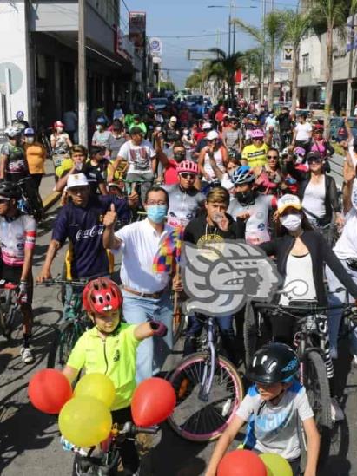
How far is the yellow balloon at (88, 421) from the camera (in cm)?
344.6
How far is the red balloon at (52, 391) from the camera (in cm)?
364.3
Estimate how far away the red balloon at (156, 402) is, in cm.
372.7
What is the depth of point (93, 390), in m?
3.729
